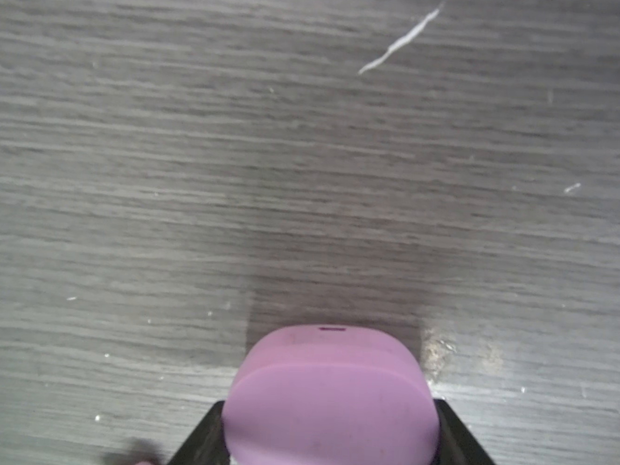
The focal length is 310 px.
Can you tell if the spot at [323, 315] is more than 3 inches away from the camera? yes
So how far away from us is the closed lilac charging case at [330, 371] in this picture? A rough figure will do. That's 8 centimetres.
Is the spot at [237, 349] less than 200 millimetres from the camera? yes
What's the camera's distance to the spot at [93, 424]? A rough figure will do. 13 centimetres, roughly.
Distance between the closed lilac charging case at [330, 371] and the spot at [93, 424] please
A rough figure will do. They're about 11 centimetres apart.
